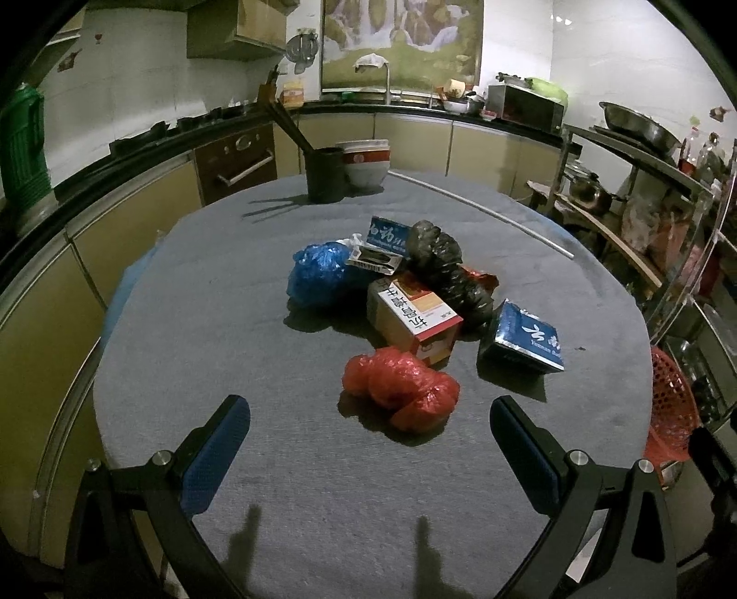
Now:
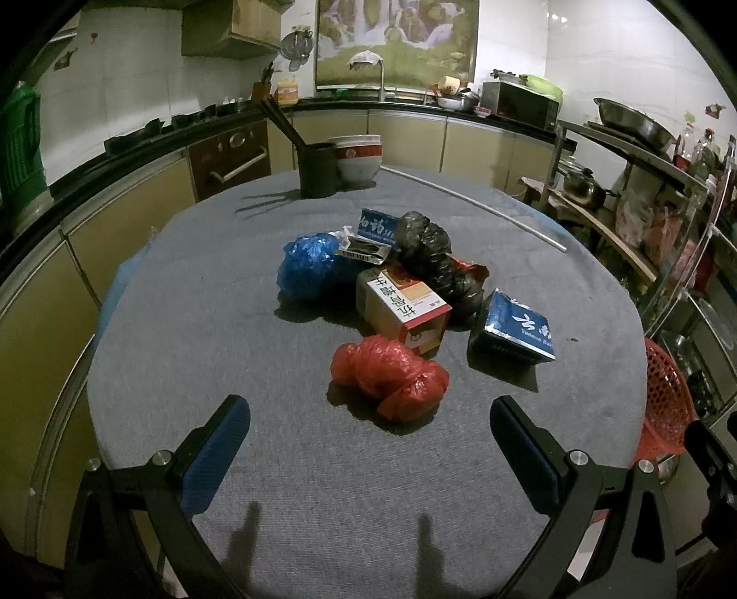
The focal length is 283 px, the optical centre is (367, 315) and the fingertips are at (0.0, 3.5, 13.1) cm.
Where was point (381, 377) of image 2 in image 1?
[394, 389]
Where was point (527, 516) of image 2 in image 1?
[537, 525]
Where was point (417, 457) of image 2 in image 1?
[429, 468]
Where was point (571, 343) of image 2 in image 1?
[580, 352]
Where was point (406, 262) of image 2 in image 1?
[417, 272]
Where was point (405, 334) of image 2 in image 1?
[416, 346]
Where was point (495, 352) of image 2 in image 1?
[506, 363]
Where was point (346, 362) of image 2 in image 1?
[358, 374]
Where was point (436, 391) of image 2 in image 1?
[448, 403]
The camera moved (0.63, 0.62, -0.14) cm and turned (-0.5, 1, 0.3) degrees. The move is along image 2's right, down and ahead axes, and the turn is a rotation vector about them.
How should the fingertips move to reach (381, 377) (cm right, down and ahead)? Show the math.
Same point in image 1: (394, 389)
Lens distortion: small
Without the rotation = (394, 389) rotated by (0.5, -1, -0.3) degrees = (389, 386)
Parallax in y = 386 - 377 = 9 px, too small to triangulate
Estimated depth ≈ 18.8 cm
Right of the camera = (x - centre x) * depth / focal length = (381 - 367) * 18.8 / 283 = 0.9 cm
Down from the camera = (y - centre y) * depth / focal length = (377 - 315) * 18.8 / 283 = 4.1 cm
From the fingertips = (right, down, depth) - fingertips = (0.9, 4.1, 18.8) - (0.0, 3.5, 13.1) = (0.9, 0.6, 5.7) cm
Between the fingers? no
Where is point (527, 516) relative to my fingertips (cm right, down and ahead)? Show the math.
Same point in image 1: (537, 525)
Lens distortion: too large to triangulate
Estimated depth ≈ 14.1 cm
Right of the camera ≈ 11.6 cm
Down from the camera ≈ 14.6 cm
From the fingertips = (right, down, depth) - fingertips = (11.6, 14.6, 14.1) - (0.0, 3.5, 13.1) = (11.6, 11.1, 1.0) cm
Between the fingers? no
